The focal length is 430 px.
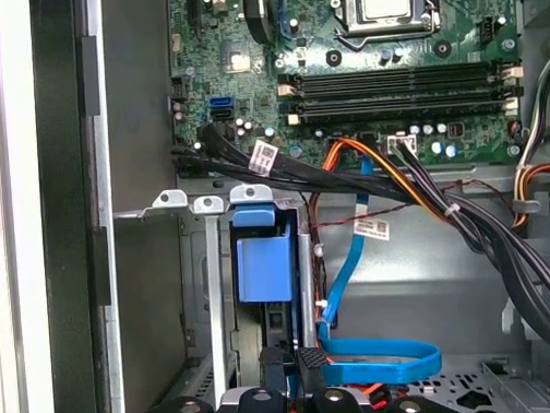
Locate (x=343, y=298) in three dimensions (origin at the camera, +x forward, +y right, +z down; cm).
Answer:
(33.2, 5.2, 7.0)

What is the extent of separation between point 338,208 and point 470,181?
0.093m

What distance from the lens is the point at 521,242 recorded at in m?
0.236

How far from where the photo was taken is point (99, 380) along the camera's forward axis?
0.561ft

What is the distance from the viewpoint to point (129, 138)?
23.7cm

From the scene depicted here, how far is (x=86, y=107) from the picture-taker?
0.170 meters

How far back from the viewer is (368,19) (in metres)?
0.302

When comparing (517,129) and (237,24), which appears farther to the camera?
(237,24)

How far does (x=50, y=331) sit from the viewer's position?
169 mm

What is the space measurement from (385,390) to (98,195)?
0.146 meters

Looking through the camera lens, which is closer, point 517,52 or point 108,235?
point 108,235

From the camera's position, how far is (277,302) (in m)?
0.179

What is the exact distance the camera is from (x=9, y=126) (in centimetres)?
35.8

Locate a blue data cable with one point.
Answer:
[383,373]

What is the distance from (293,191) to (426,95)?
12.2 centimetres

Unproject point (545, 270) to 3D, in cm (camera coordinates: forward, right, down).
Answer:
(22.3, 13.8, 3.3)

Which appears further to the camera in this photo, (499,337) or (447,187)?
(499,337)

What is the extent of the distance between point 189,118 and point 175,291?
127mm
